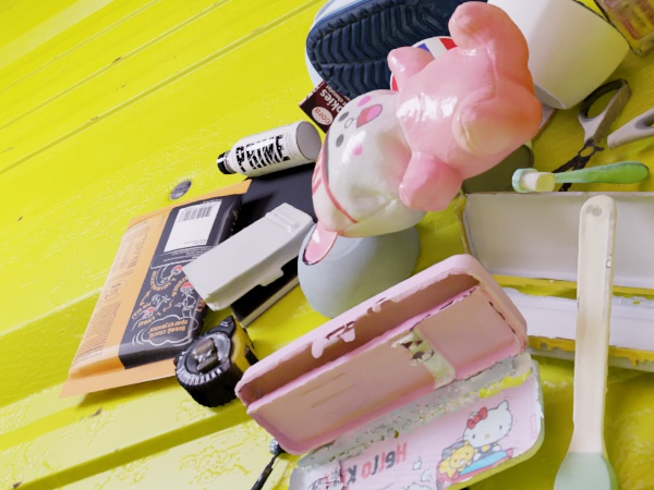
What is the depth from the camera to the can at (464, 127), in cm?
79.1
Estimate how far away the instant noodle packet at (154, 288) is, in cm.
94.1
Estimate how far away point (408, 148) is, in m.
0.671
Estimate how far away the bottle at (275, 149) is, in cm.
98.7
